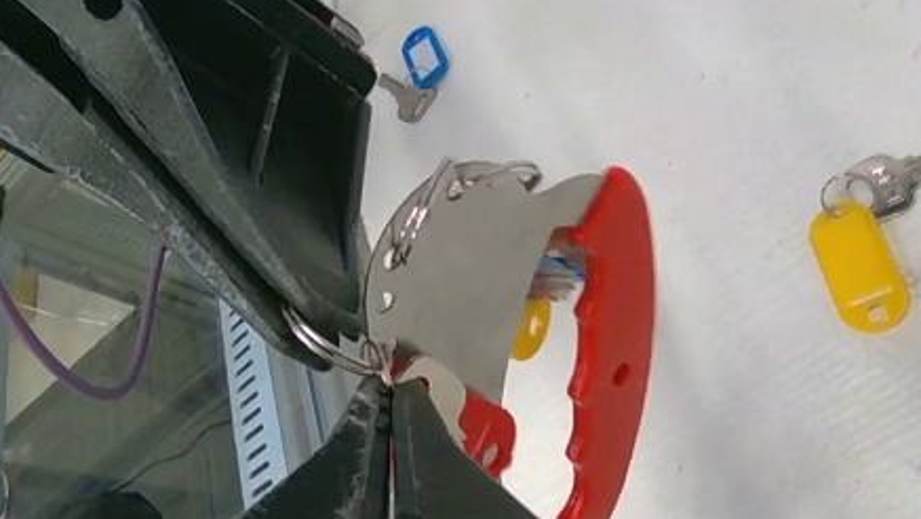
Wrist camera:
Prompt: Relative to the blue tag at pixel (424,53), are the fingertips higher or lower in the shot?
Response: lower

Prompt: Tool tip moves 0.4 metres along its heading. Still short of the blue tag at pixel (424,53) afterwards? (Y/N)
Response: N

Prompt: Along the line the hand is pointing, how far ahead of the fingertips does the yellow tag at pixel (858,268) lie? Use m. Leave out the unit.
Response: 0.099

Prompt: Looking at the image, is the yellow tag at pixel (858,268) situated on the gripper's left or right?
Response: right

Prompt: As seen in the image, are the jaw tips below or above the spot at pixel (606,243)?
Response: below

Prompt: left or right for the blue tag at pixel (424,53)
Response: right

